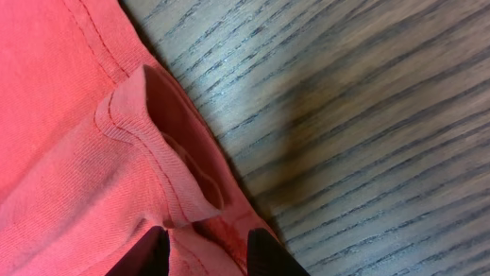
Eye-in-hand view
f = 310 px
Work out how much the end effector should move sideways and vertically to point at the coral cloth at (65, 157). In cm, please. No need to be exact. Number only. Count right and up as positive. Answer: -5, 2
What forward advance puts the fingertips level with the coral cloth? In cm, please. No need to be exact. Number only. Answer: 2
